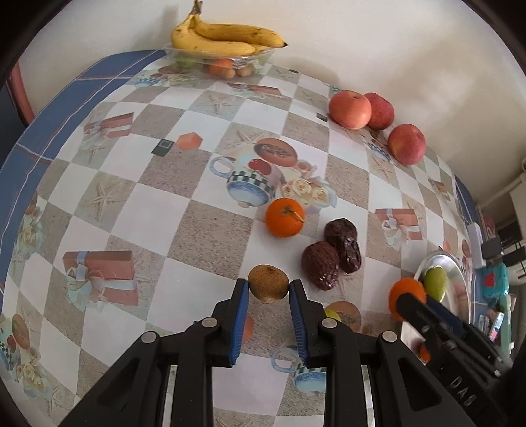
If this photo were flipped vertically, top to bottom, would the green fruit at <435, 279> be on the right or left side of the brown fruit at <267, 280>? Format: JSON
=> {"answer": "right"}
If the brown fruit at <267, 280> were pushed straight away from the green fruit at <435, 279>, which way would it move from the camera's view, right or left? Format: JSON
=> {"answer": "left"}
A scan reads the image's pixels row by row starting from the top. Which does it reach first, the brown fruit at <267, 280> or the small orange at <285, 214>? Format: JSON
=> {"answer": "the small orange"}
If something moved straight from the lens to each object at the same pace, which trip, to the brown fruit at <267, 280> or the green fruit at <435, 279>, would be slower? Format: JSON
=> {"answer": "the green fruit"}
